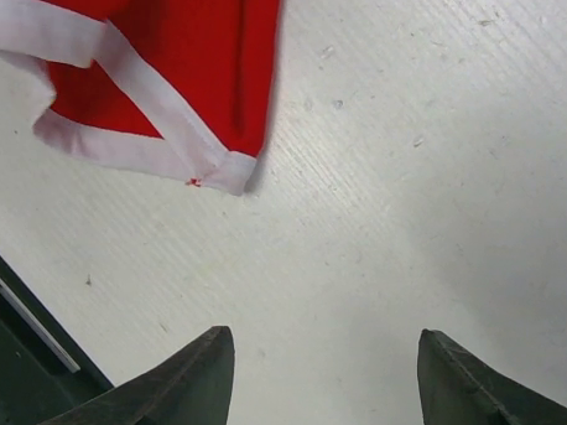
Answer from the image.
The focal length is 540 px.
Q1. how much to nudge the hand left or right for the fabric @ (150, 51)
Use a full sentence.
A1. With respect to the gripper tips, the lateral displacement of the fabric @ (150, 51) is 3.2 inches to the left.

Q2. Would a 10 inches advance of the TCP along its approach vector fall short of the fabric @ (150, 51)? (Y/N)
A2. N

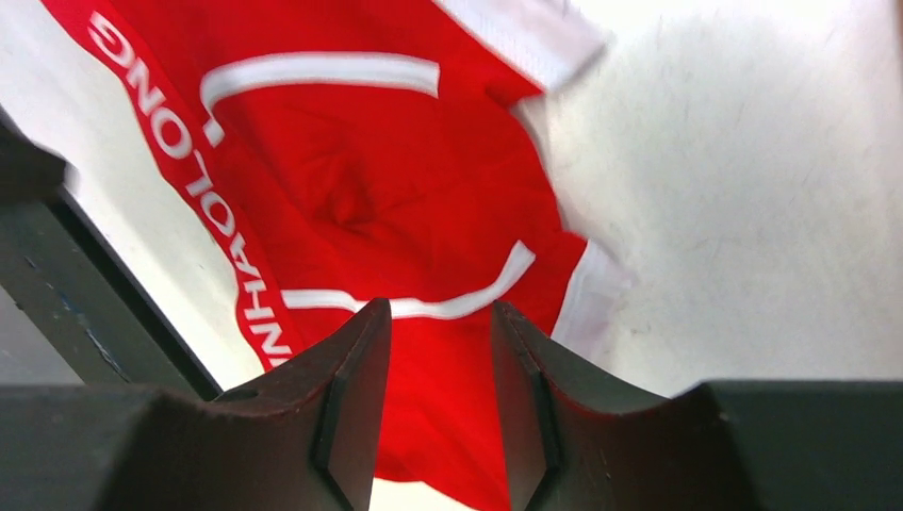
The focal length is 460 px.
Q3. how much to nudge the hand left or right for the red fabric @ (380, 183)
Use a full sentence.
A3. With respect to the gripper tips, the lateral displacement of the red fabric @ (380, 183) is 1.0 inches to the left.

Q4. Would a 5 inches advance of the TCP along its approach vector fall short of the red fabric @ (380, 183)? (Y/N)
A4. N

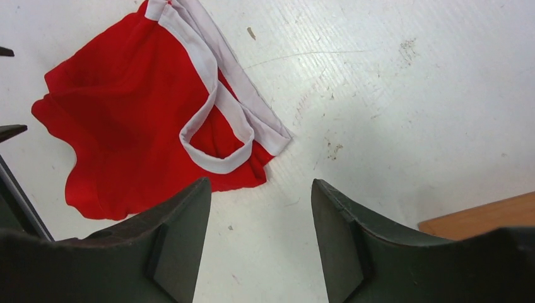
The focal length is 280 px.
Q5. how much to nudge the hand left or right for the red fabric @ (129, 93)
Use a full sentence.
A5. With respect to the gripper tips, the lateral displacement of the red fabric @ (129, 93) is 5.0 inches to the left.

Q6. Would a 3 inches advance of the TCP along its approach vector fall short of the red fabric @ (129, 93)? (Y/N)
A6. Y

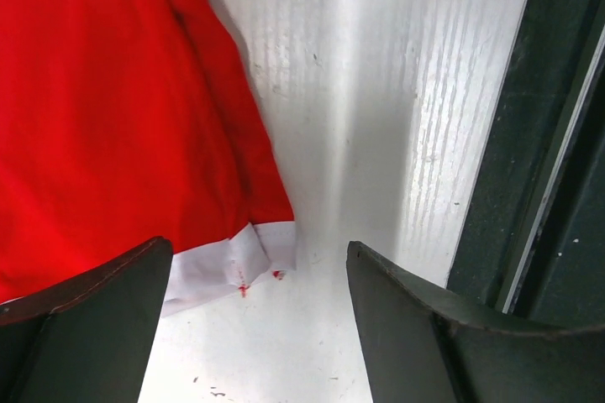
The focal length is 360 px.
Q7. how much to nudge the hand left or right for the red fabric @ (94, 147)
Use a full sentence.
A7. With respect to the gripper tips, the lateral displacement of the red fabric @ (94, 147) is 2.8 inches to the left.

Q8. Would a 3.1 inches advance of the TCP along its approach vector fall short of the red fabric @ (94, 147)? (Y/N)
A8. N

